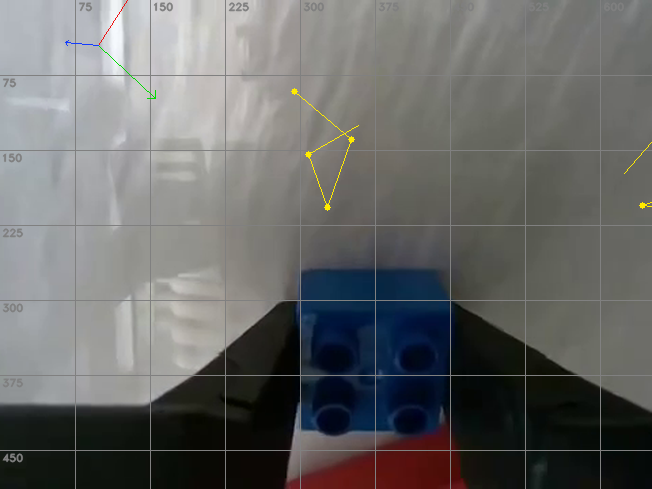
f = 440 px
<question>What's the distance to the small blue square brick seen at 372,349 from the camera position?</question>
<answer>Estimated at 8.8 cm.</answer>
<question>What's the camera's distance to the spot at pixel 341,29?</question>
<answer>I'd say 8.8 cm.</answer>
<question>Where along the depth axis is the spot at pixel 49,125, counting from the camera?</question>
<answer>It's about 9.4 cm away.</answer>
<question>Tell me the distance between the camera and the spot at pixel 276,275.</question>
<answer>Somewhere near 10.8 cm.</answer>
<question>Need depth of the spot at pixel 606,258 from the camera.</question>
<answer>I'd estimate 10.7 cm.</answer>
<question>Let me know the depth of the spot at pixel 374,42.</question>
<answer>The camera is 8.9 cm from the spot at pixel 374,42.</answer>
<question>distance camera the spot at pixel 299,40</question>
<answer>I'd estimate 8.8 cm.</answer>
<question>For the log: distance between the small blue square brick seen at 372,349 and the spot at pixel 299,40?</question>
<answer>That's roughly 6.4 cm.</answer>
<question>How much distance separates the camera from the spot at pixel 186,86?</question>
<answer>It's 9.1 cm away.</answer>
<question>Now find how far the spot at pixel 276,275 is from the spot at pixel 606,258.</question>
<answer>I'd say 8.0 cm.</answer>
